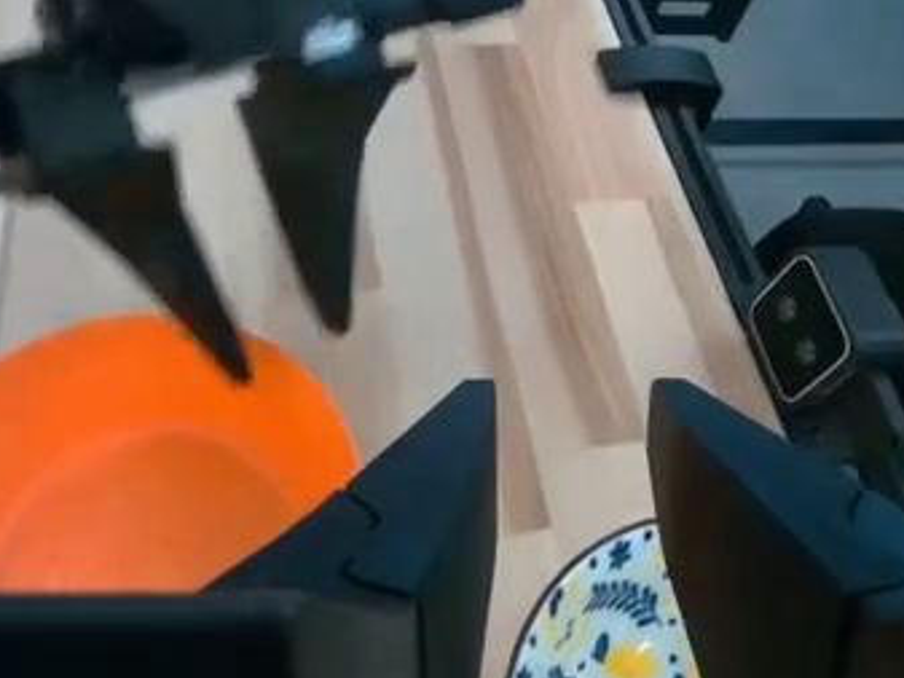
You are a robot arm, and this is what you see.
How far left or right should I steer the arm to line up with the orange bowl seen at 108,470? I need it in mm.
Left: 131 millimeters.
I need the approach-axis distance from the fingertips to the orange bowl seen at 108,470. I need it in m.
0.133 meters.
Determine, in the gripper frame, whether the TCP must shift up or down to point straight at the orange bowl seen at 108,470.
Down.
